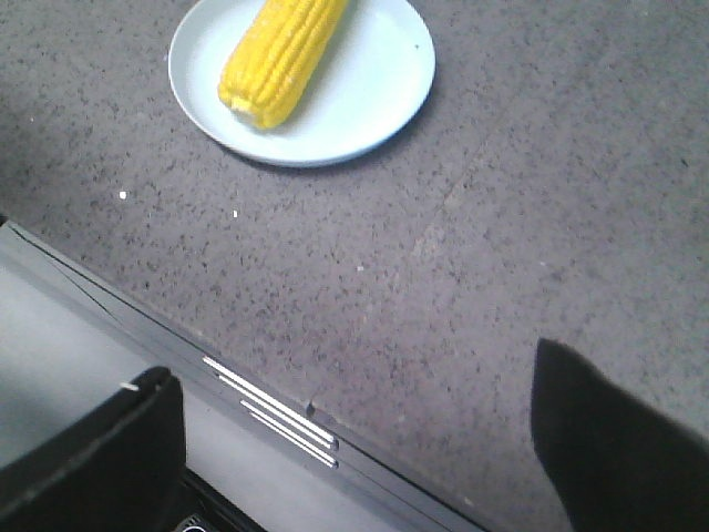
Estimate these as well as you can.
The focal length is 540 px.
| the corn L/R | Left. |
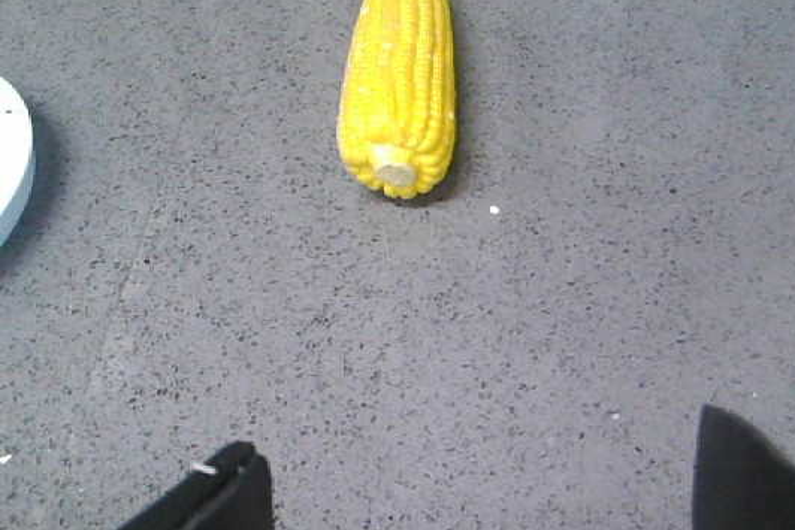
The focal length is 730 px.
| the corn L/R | Left. |
